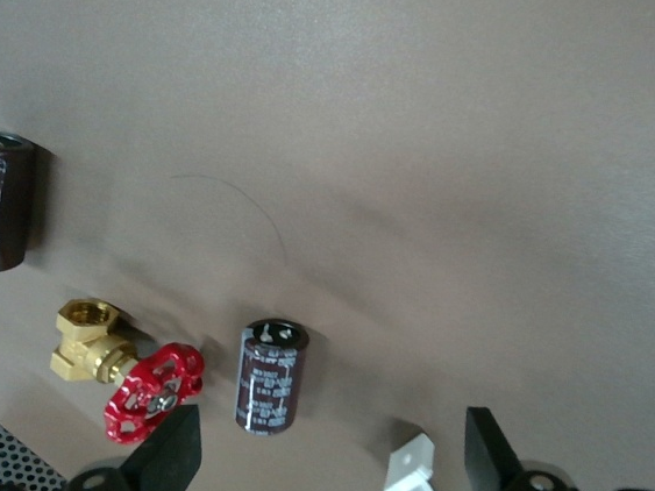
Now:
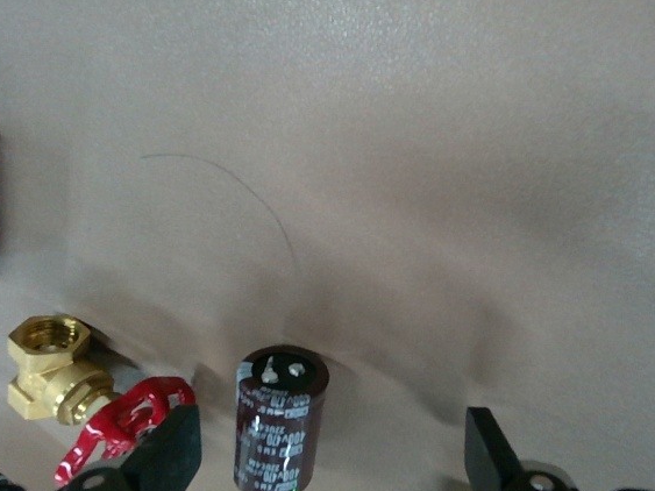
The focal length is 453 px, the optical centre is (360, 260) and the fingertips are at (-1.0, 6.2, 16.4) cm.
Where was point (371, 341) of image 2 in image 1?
[342, 316]
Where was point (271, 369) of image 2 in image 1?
[267, 333]
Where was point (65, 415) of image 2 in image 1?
[103, 375]
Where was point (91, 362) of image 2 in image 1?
[120, 335]
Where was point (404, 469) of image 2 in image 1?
[364, 414]
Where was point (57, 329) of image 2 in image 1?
[92, 311]
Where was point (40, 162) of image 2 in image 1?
[89, 179]
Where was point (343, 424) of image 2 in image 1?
[319, 379]
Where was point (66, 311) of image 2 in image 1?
[98, 296]
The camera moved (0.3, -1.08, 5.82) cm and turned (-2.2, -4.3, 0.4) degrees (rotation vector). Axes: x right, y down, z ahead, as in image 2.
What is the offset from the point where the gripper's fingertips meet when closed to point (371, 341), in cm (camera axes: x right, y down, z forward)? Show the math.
Same point in image 1: (342, 316)
Lens distortion: small
Without the rotation = (342, 316) rotated by (2.2, 4.3, -0.4) degrees = (376, 298)
Disparity in y = 298 - 341 = -43 px
Pixels from centre = 298 - 260 = 38 px
Depth = (focal length · move down - pixels from centre · move ahead) / disparity = (453 · (-1.08) - 38 · 5.82) / (-43) = (-489.24 - 221.16) / (-43) = -710.4 / (-43) = 16.5 cm
Right of the camera = (x - centre x) · depth / focal length = (371 - 360) · 16.5 / 453 = 0.4 cm
Down from the camera = (y - centre y) · depth / focal length = (341 - 260) · 16.5 / 453 = 3.0 cm
From the fingertips = (right, down, depth) - fingertips = (0.4, 3.0, 16.5) - (-1.0, 6.2, 16.4) = (1.4, -3.2, 0.1) cm
Would closing now pinch that exact spot? no
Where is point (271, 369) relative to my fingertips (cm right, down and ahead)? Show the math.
Same point in image 1: (267, 333)
Lens distortion: small
Without the rotation = (267, 333) rotated by (2.2, 4.3, -0.4) degrees = (303, 315)
Disparity in y = 315 - 369 = -54 px
Pixels from centre = 315 - 260 = 55 px
Depth = (focal length · move down - pixels from centre · move ahead) / disparity = (453 · (-1.08) - 55 · 5.82) / (-54) = (-489.24 - 320.1) / (-54) = -809.34 / (-54) = 15.0 cm
Right of the camera = (x - centre x) · depth / focal length = (271 - 360) · 15.0 / 453 = -2.9 cm
Down from the camera = (y - centre y) · depth / focal length = (369 - 260) · 15.0 / 453 = 3.6 cm
From the fingertips = (right, down, depth) - fingertips = (-2.9, 3.6, 15.0) - (-1.0, 6.2, 16.4) = (-1.9, -2.6, -1.4) cm
Would closing now pinch that exact spot? no
